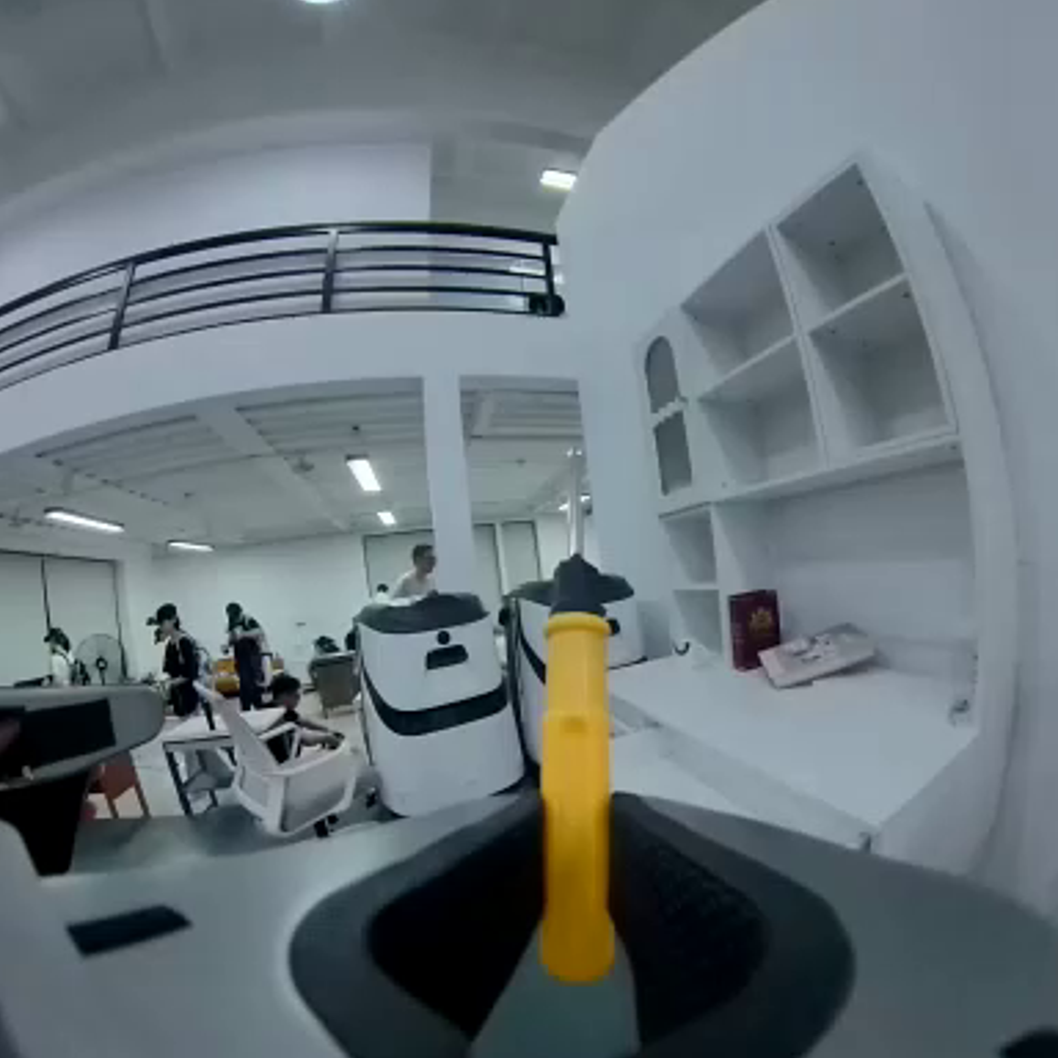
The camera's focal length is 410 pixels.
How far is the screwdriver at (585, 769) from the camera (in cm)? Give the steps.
Real span: about 1.8 cm
Endpoints: (542, 768), (611, 771)
Apparent span = sqrt((611 - 542)^2 + (771 - 768)^2) = 69 px
Depth = focal length * real span / apparent span = 410 * 1.8 / 69 = 10.7 cm
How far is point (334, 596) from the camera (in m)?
4.95
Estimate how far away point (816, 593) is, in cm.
111.9
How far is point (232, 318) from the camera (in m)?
1.98
